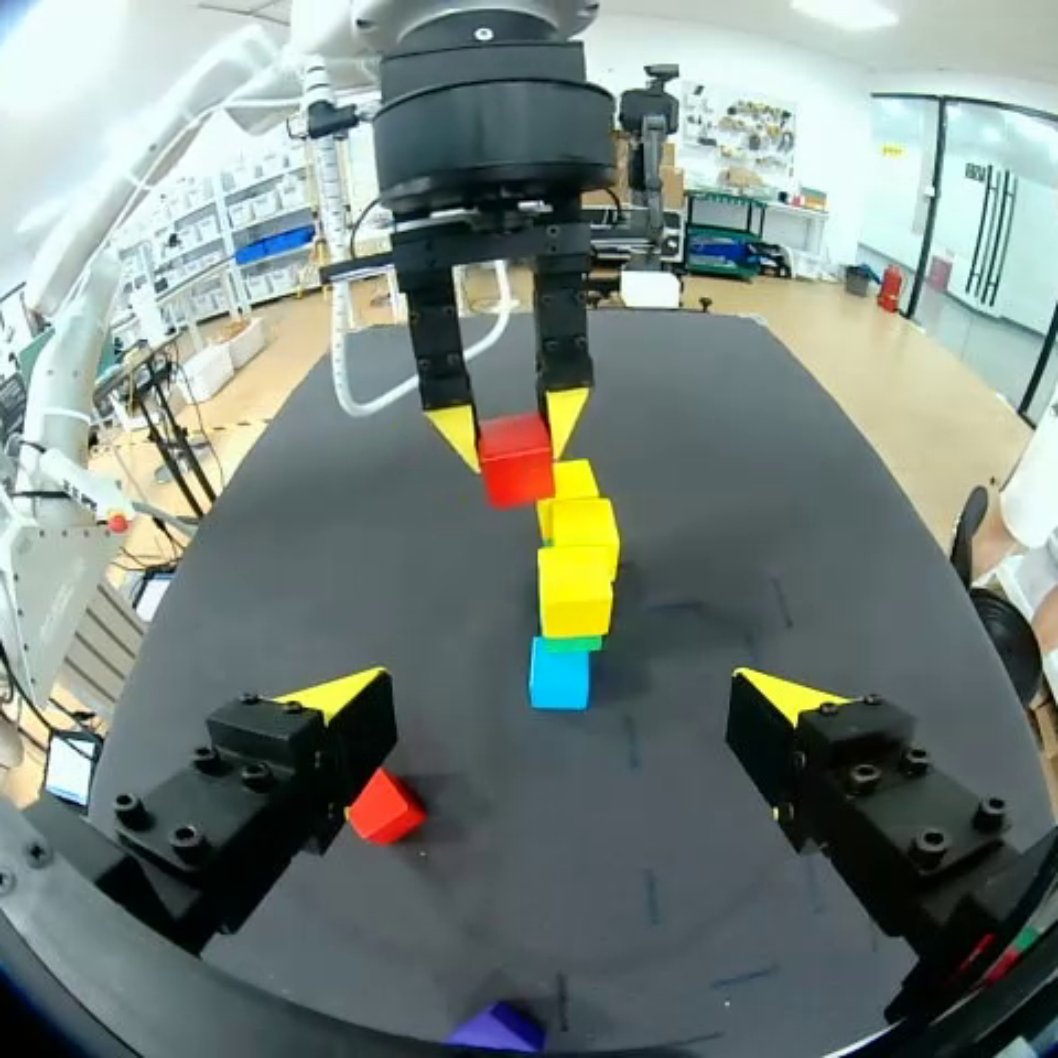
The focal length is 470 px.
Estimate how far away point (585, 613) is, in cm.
19.8
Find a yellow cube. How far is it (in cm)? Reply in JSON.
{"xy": [576, 589], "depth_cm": 19.3}
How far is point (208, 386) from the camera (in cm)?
210.1
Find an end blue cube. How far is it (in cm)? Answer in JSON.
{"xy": [556, 673], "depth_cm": 22.9}
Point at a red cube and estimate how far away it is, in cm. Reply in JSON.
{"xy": [516, 463], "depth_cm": 20.0}
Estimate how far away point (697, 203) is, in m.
3.333
